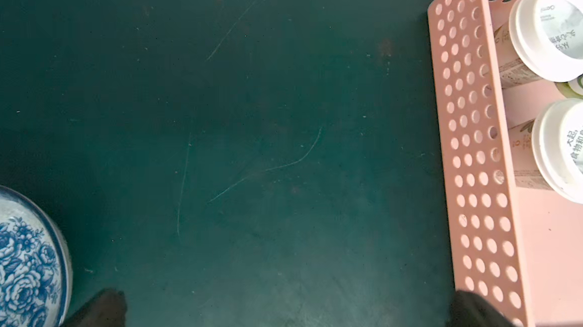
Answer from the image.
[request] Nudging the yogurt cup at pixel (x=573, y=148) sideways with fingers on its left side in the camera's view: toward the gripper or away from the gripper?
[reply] away from the gripper
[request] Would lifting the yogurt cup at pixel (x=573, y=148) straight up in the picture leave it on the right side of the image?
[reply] yes
